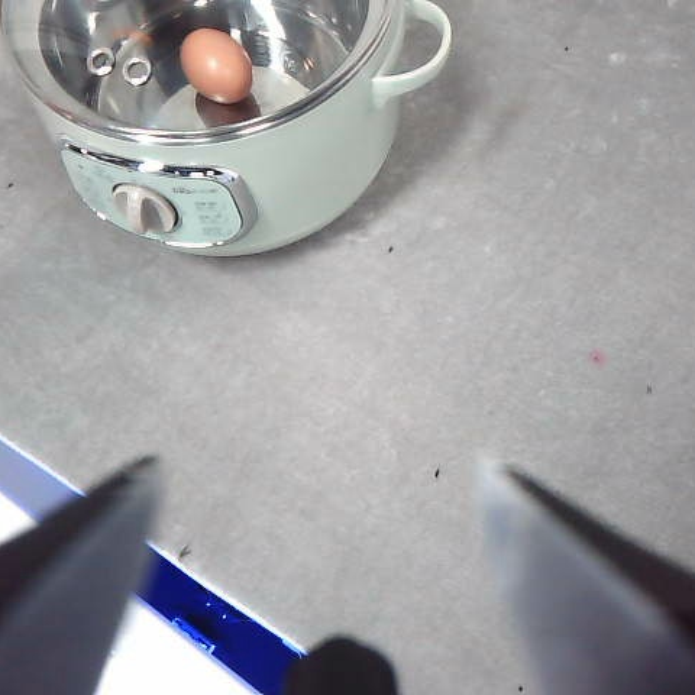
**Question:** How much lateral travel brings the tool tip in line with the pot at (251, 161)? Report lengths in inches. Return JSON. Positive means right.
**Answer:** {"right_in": -1.8}

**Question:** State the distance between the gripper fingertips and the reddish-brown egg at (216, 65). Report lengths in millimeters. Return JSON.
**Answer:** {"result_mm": 367}

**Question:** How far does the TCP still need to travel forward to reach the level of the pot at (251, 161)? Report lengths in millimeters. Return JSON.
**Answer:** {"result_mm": 265}

